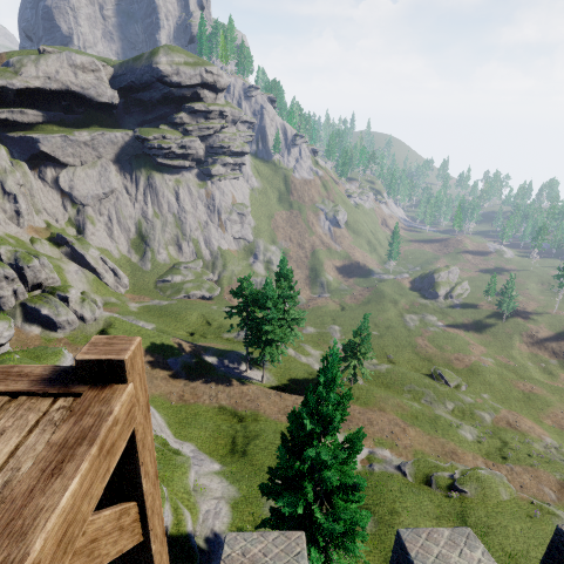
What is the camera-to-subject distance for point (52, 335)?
40870 mm

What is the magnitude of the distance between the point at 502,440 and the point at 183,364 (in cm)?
3613

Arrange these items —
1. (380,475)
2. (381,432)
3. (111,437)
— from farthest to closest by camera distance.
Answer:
(381,432)
(380,475)
(111,437)

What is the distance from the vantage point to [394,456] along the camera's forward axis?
35649 millimetres

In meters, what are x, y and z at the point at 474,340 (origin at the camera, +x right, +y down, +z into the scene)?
(36.32, 11.03, 68.59)

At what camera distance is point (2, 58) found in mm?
71845

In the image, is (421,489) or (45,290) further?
(45,290)

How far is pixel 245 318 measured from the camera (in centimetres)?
4194

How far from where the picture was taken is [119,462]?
112 inches

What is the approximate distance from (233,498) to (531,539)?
19.6 meters

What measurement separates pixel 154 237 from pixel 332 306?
3842 cm

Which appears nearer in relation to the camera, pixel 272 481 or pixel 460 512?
pixel 272 481

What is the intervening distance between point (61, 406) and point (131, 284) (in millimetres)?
73309

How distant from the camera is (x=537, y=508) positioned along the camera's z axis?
26881 mm

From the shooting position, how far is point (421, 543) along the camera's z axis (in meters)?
6.34

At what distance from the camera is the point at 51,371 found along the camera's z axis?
2672 mm

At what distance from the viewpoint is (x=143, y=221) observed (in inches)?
3008

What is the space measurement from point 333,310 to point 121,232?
145 ft

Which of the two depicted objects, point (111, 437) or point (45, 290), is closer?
point (111, 437)

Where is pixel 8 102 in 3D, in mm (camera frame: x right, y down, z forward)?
(-45822, -30370, 65755)

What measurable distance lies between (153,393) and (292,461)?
2719cm

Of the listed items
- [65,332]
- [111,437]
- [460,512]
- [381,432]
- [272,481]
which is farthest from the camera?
[65,332]

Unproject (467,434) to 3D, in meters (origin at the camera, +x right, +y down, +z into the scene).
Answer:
(20.23, 16.55, 40.10)
